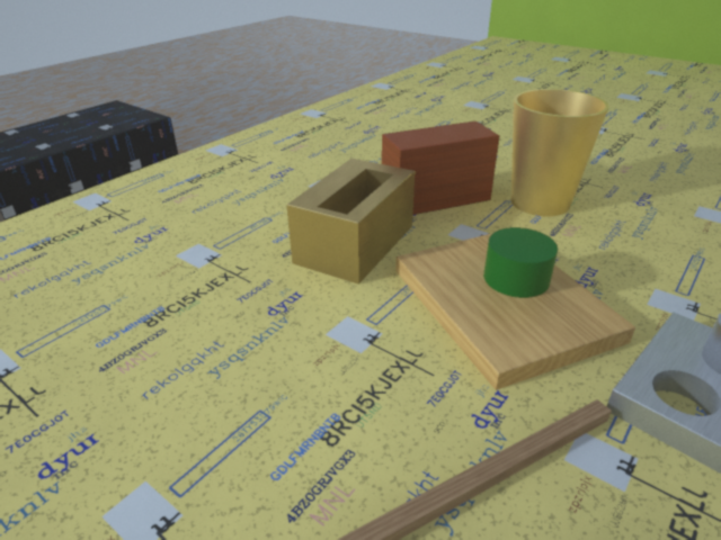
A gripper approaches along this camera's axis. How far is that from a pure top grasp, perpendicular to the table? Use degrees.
56
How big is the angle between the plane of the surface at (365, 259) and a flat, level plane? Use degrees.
90
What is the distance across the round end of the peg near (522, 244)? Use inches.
2
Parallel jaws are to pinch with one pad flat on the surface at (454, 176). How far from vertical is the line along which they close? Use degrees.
90
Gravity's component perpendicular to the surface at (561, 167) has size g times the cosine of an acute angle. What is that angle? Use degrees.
83
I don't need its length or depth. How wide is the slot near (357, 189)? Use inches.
1
